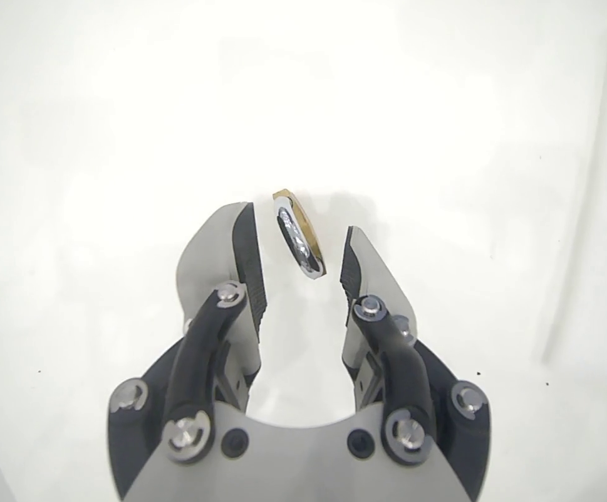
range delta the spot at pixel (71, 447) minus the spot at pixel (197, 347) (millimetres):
133
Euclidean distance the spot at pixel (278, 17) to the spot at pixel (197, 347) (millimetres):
177
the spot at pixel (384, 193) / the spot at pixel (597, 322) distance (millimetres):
152
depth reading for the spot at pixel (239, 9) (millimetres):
160
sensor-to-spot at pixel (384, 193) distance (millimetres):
169
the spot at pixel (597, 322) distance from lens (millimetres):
172
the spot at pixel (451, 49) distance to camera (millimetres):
157
